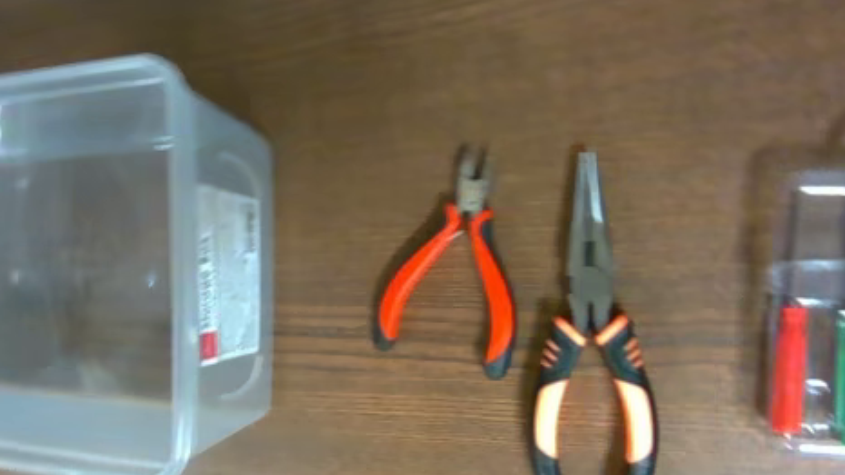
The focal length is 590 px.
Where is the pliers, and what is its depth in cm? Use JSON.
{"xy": [597, 323], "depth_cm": 26.8}
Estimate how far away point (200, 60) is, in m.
0.352
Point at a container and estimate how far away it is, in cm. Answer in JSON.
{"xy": [29, 214], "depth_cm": 40.5}
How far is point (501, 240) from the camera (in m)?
0.295
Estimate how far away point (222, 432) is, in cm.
27.4
